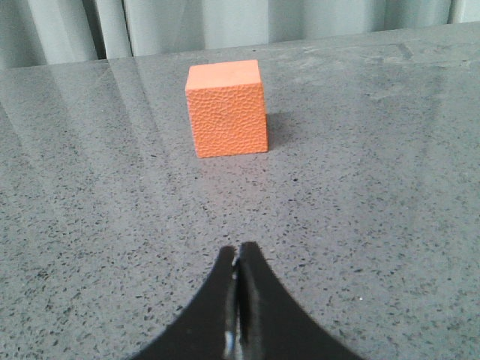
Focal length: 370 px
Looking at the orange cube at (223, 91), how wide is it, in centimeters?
6.0 centimeters

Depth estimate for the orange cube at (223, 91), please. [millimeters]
275 millimeters

